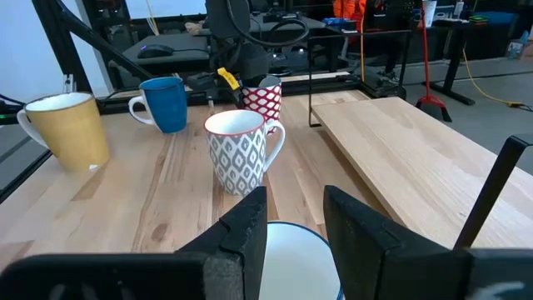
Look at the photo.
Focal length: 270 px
Locate the white handle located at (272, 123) relative to the gripper fingertips. Express the answer as x, y, z in mm on the camera axes x right, y down, z forward.
-9, -57, 273
